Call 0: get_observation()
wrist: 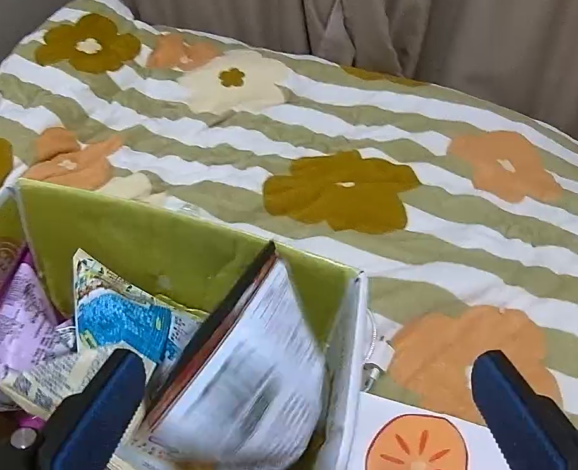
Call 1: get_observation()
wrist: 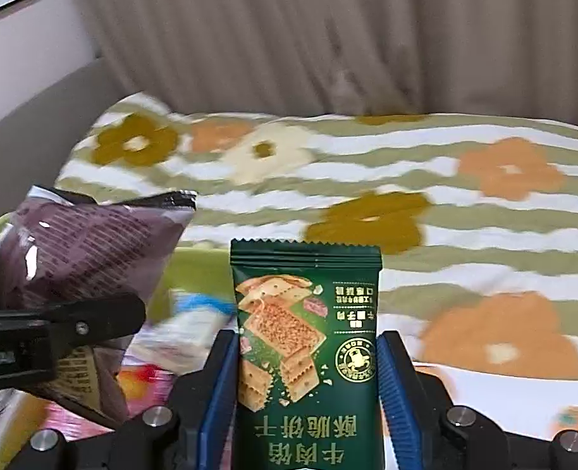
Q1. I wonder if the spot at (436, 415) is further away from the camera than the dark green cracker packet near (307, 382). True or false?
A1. False.

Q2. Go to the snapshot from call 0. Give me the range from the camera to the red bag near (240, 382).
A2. I'd estimate 5.7 inches.

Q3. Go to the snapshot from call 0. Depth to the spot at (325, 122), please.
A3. Approximately 33.6 inches.

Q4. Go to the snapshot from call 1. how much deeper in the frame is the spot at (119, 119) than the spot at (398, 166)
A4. Roughly 11.0 inches.

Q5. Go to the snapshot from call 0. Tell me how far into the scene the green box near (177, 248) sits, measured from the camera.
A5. Looks like 9.1 inches.

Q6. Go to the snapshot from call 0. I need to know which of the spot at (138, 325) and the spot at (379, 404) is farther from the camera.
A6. The spot at (379, 404) lies farther out.

